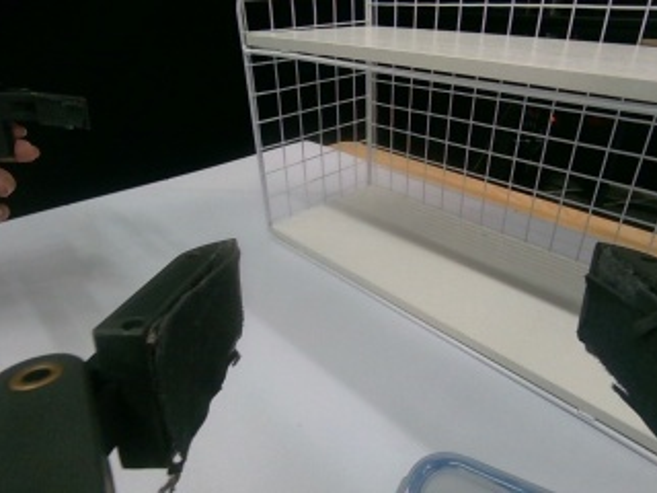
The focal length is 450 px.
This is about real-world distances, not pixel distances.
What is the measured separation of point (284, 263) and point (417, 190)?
0.206 meters

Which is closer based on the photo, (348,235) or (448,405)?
(448,405)

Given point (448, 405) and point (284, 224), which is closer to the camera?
point (448, 405)

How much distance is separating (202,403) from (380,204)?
0.450m

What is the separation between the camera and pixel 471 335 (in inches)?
12.53

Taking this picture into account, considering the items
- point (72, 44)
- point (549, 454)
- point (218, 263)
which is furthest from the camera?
point (72, 44)

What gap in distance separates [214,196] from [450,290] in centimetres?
35.0

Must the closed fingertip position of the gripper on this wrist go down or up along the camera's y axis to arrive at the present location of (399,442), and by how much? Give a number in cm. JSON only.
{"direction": "down", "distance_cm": 11.0}

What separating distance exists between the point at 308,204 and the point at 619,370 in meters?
0.487

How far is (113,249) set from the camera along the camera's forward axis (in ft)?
1.579

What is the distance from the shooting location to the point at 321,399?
0.294 m

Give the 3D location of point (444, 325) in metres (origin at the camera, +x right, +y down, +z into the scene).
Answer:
(0.088, 0.060, 0.333)

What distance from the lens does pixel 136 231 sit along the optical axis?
516 millimetres

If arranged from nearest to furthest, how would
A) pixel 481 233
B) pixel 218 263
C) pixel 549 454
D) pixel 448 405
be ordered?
pixel 218 263 < pixel 549 454 < pixel 448 405 < pixel 481 233

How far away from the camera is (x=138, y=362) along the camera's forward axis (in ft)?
0.214

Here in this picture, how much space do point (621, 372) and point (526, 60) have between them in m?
0.212

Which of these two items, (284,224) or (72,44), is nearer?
(284,224)

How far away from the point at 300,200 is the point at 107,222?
8.82 inches

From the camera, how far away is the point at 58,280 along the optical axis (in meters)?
0.435

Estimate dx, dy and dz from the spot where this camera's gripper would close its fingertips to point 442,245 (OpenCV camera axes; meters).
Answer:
(0.093, -0.007, 0.318)

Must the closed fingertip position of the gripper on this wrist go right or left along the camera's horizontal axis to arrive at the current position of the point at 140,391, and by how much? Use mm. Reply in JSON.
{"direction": "left", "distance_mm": 46}

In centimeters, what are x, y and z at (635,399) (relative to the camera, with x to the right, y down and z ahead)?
(5.4, 2.7, 7.4)

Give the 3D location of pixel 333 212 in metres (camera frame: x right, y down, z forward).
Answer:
(0.007, -0.038, 0.504)

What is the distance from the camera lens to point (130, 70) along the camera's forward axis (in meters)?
0.803

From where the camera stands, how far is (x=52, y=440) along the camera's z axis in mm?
52

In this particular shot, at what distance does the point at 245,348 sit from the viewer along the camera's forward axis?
342 mm

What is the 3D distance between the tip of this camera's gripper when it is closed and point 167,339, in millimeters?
61
